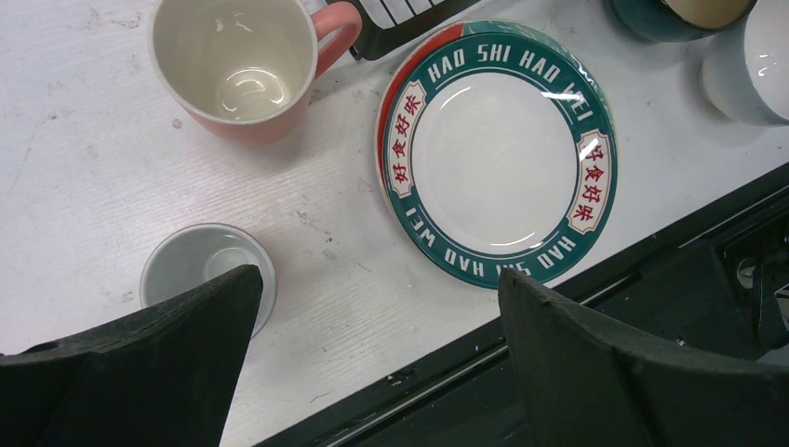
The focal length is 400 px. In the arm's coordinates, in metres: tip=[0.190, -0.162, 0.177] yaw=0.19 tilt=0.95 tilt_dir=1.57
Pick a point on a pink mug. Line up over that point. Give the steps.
Pink mug: pixel (239, 60)
Going straight down, the gripper lands at: (331, 258)
Gap right in the picture ≈ -0.070 m
Gap up in the picture ≈ 0.141 m
Picture right, in the arm's axes = (cos(yaw), sin(yaw)) = (cos(0.19), sin(0.19)) = (0.982, 0.189)
Picture up, in the arm's axes = (-sin(yaw), cos(yaw)) = (-0.189, 0.982)
Move = gap right * picture right + gap up * picture up = -0.070 * (0.982, 0.189) + 0.141 * (-0.189, 0.982) = (-0.095, 0.125) m
New position = tip + move = (0.190, -0.162) + (-0.095, 0.125) = (0.095, -0.037) m
Length of the move = sqrt((-0.095)^2 + 0.125^2) = 0.157 m
Lined up before the move (within 0.02 m)? 0.157 >= 0.02, so no
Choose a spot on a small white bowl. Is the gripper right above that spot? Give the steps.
Small white bowl: pixel (187, 263)
Going straight down, the gripper lands at: (331, 258)
Gap right in the picture ≈ -0.090 m
Gap up in the picture ≈ 0.000 m
Picture right, in the arm's axes = (cos(yaw), sin(yaw)) = (cos(0.19), sin(0.19)) = (0.982, 0.189)
Picture up, in the arm's axes = (-sin(yaw), cos(yaw)) = (-0.189, 0.982)
Move = gap right * picture right + gap up * picture up = -0.090 * (0.982, 0.189) + 0.000 * (-0.189, 0.982) = (-0.088, -0.017) m
New position = tip + move = (0.190, -0.162) + (-0.088, -0.017) = (0.102, -0.179) m
Length of the move = sqrt((-0.088)^2 + (-0.017)^2) = 0.090 m
Lined up (within 0.02 m)? 0.090 >= 0.02, so no
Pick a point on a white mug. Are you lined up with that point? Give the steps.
White mug: pixel (743, 78)
Going straight down, the gripper lands at: (331, 258)
Gap right in the picture ≈ 0.336 m
Gap up in the picture ≈ 0.152 m
Picture right, in the arm's axes = (cos(yaw), sin(yaw)) = (cos(0.19), sin(0.19)) = (0.982, 0.189)
Picture up, in the arm's axes = (-sin(yaw), cos(yaw)) = (-0.189, 0.982)
Move = gap right * picture right + gap up * picture up = 0.336 * (0.982, 0.189) + 0.152 * (-0.189, 0.982) = (0.301, 0.213) m
New position = tip + move = (0.190, -0.162) + (0.301, 0.213) = (0.491, 0.051) m
Length of the move = sqrt(0.301^2 + 0.213^2) = 0.369 m
Lined up (within 0.02 m)? 0.369 >= 0.02, so no
